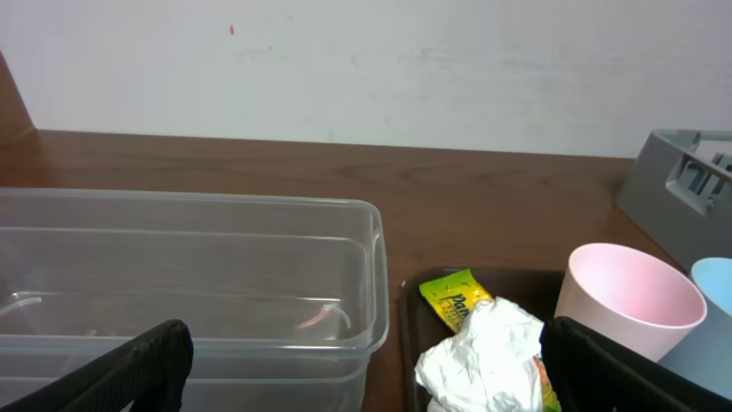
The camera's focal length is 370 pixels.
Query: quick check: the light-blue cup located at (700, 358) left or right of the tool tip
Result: right
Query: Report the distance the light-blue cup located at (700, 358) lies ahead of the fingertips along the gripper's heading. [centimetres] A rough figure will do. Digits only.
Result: 10
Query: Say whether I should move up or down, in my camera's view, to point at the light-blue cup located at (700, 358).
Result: down
